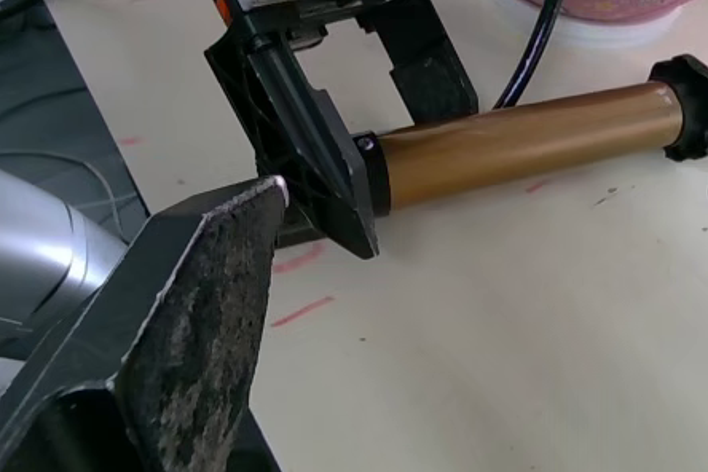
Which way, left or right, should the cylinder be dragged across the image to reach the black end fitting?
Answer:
Right.
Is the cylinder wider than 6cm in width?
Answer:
No.
